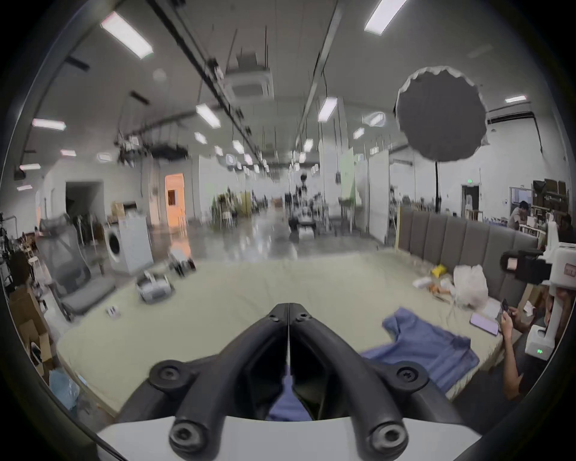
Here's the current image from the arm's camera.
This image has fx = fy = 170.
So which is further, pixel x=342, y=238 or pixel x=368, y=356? pixel x=342, y=238
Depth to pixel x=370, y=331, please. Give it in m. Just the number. 0.48
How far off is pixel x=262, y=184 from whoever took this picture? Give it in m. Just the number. 7.83
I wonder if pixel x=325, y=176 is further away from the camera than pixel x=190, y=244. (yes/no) Yes
